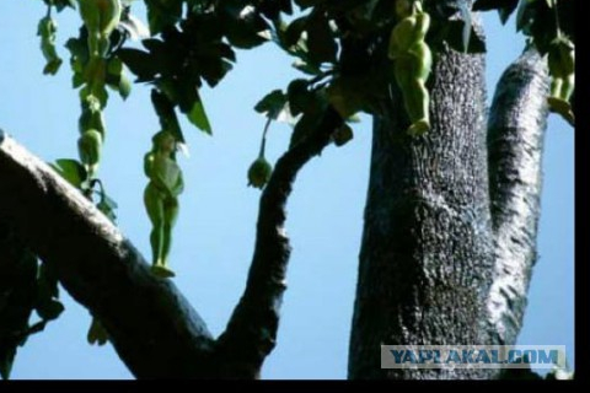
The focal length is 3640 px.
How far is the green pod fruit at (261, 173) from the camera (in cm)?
630.3
